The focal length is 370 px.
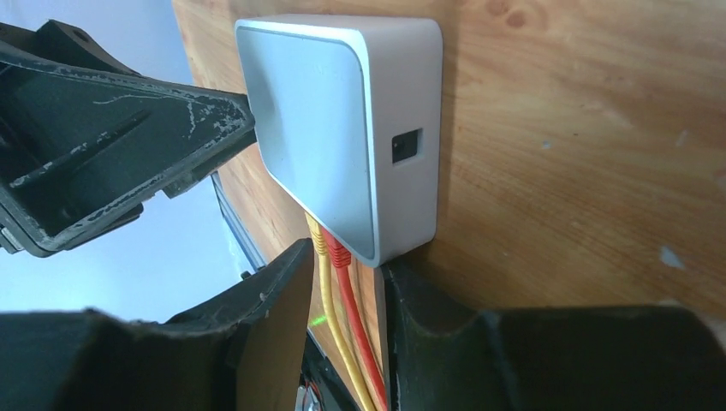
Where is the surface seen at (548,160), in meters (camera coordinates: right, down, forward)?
(0.039, -0.009, 0.075)

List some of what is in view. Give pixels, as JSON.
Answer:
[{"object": "yellow plug", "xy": [318, 240]}]

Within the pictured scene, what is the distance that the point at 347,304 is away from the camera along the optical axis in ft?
0.62

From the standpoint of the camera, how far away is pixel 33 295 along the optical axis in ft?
1.62

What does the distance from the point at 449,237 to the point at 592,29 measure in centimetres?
6.6

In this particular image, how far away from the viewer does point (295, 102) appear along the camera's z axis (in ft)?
0.40

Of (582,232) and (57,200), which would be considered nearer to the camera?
(582,232)

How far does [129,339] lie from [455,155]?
8.2 centimetres

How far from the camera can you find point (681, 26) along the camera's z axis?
5.1 centimetres

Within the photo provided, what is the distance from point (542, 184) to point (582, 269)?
0.02m

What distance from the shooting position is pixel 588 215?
7.2 cm

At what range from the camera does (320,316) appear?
0.28 m

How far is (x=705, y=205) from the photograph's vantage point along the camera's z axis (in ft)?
0.18

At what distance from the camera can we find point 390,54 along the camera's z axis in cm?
8.2

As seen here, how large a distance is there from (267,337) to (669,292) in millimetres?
77

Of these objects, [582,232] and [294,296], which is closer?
[582,232]

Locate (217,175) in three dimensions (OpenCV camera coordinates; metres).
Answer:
(-0.208, -0.040, 0.535)

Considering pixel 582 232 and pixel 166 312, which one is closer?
pixel 582 232
